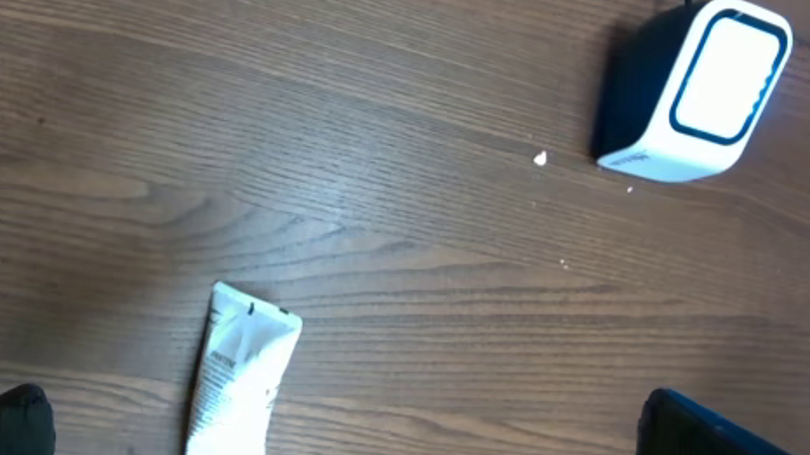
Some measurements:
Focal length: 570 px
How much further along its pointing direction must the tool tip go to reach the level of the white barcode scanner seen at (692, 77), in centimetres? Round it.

32

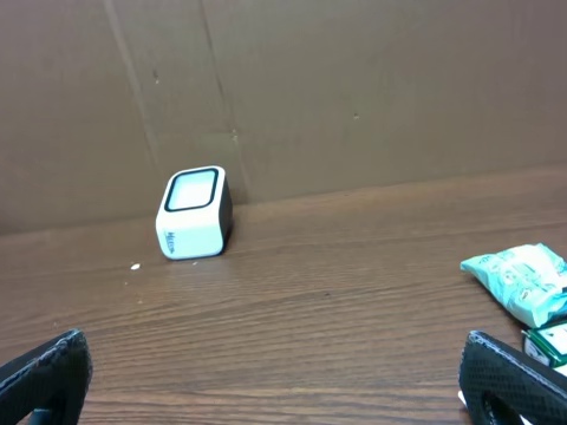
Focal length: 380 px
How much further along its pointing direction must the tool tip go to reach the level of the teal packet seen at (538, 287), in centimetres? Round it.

17

